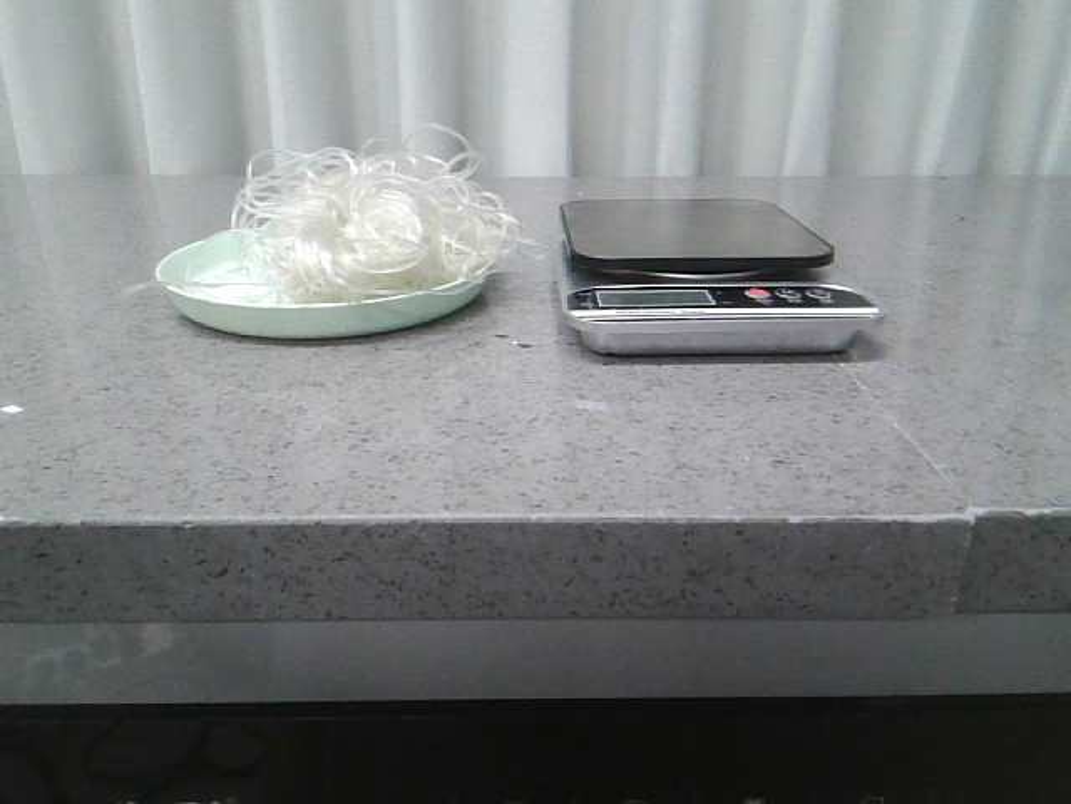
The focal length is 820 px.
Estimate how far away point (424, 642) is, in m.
0.297
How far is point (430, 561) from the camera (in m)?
0.264
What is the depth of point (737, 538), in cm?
26.0
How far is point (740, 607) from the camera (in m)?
0.271
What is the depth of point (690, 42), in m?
0.799
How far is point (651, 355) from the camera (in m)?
0.375
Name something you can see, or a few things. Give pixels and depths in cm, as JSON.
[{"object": "white vermicelli noodle bundle", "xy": [407, 213], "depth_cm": 39.6}, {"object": "black silver kitchen scale", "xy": [648, 277], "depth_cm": 42.0}, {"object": "white pleated curtain", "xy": [89, 87], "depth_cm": 86.0}]
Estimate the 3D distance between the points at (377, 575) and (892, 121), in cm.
83.3
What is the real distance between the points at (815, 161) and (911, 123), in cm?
12.0
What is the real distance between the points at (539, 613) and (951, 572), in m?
0.134
